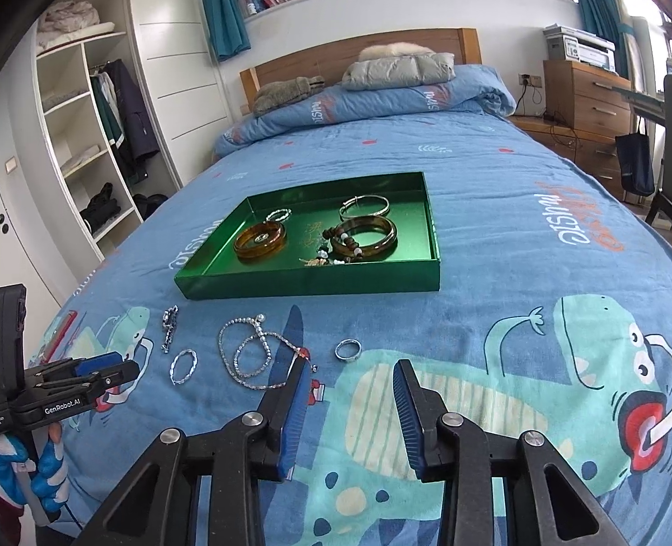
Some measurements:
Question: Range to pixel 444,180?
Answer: The camera is 0.428m from pixel 444,180.

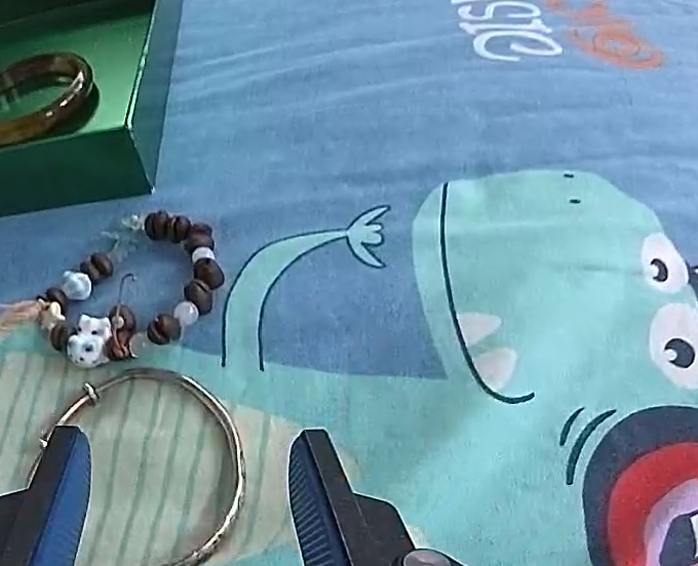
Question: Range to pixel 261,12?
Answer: The camera is 0.348m from pixel 261,12.

